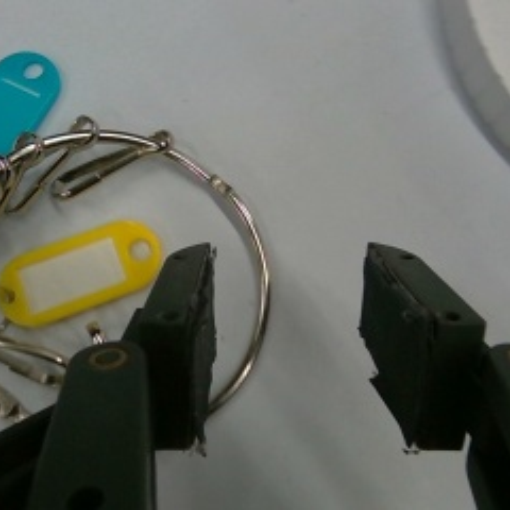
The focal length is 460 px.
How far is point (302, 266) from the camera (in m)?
0.141
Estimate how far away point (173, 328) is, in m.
0.071
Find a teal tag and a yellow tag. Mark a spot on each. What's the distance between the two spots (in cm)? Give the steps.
Teal tag: at (11, 103), depth ~ 14.1 cm
Yellow tag: at (98, 264), depth ~ 13.5 cm
Offset in the image plane ~ 5.7 cm
Depth offset = 14.1 - 13.5 = 0.6 cm
Straight-line distance = sqrt(offset in the image plane**2 + depth offset**2) = sqrt(5.7**2 + 0.6**2) = 5.7 cm
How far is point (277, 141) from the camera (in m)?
0.147
